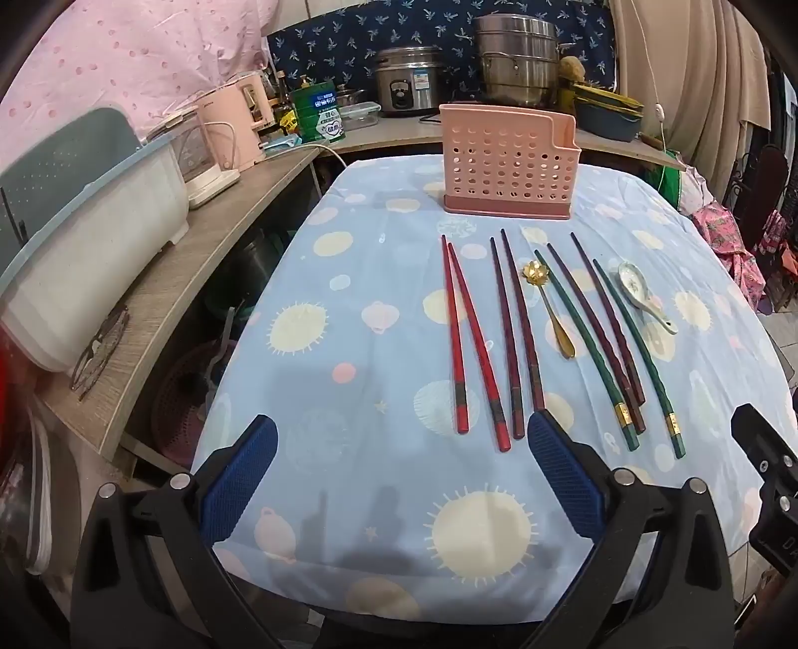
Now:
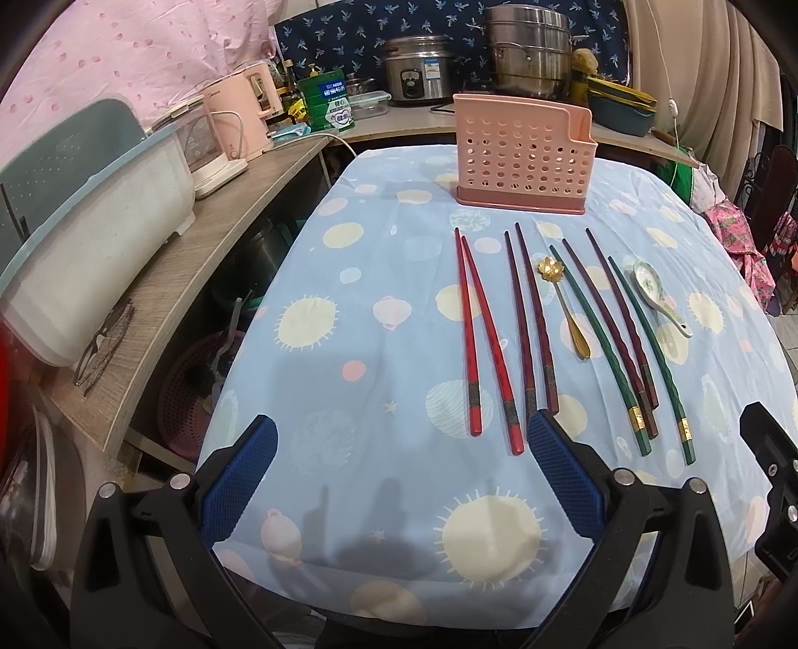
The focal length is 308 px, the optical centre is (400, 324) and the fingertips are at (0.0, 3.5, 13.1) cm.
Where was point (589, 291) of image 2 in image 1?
[573, 293]
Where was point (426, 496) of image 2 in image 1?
[417, 493]
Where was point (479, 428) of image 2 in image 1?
[466, 426]
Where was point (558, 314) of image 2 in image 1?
[543, 315]
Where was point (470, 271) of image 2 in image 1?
[456, 277]
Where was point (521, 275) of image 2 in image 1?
[507, 279]
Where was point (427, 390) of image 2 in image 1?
[416, 391]
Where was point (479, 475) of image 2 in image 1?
[470, 472]
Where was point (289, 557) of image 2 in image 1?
[284, 556]
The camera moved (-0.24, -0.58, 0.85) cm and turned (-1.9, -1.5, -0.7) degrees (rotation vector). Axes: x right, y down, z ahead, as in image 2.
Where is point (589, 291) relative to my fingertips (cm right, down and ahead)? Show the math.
Same point in image 1: (573, 293)
Lens distortion: too large to triangulate
Depth by eye ≈ 26.4 cm
Right of the camera ≈ 18.9 cm
Down from the camera ≈ -3.3 cm
From the fingertips = (right, down, depth) - fingertips = (18.9, -3.3, 26.4) - (0.0, 3.5, 13.1) = (18.9, -6.8, 13.3) cm
If I closed now, would that point be between the fingertips? no
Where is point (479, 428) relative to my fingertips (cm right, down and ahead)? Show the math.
Same point in image 1: (466, 426)
Lens distortion: too large to triangulate
Depth by eye ≈ 19.7 cm
Right of the camera ≈ 5.4 cm
Down from the camera ≈ 7.1 cm
From the fingertips = (right, down, depth) - fingertips = (5.4, 7.1, 19.7) - (0.0, 3.5, 13.1) = (5.4, 3.6, 6.6) cm
If I closed now, would that point be between the fingertips? no
